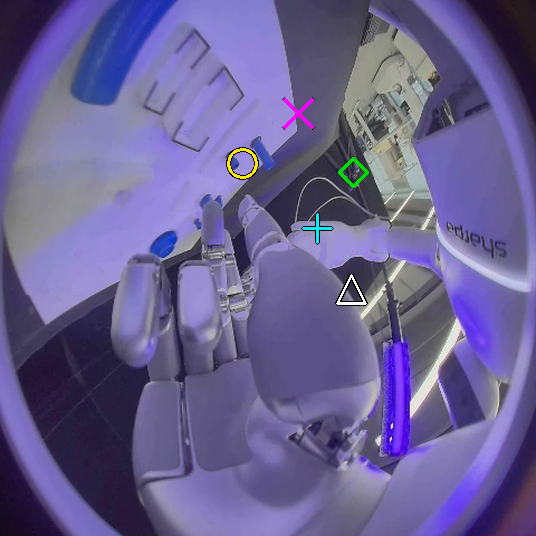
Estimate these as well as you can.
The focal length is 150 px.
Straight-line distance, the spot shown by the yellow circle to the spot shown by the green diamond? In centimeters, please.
61.0
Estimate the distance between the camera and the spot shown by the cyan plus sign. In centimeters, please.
36.1
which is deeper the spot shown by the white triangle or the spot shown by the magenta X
spot shown by the white triangle
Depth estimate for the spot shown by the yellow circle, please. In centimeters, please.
24.5
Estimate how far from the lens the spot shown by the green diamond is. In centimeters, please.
58.1
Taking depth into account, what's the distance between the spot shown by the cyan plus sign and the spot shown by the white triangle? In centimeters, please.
88.0
